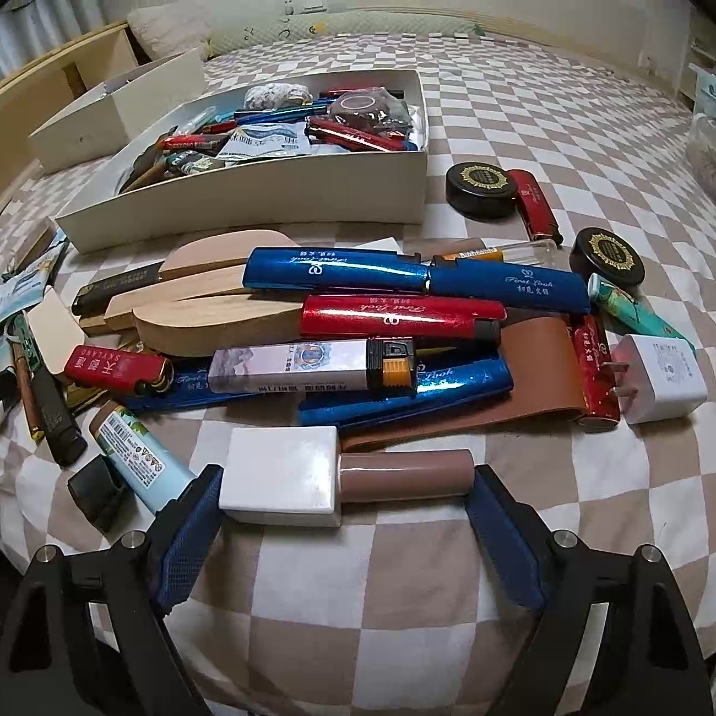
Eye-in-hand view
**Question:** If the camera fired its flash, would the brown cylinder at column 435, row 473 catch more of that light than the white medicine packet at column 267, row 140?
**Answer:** Yes.

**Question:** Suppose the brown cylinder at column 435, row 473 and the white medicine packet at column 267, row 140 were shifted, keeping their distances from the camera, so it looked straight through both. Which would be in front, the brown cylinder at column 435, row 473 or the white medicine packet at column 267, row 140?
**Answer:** The brown cylinder.

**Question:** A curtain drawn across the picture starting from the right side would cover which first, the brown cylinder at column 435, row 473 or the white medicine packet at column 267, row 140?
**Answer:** The brown cylinder.

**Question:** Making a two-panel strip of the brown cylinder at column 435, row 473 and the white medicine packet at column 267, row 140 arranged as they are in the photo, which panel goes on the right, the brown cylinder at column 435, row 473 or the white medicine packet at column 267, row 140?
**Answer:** The brown cylinder.

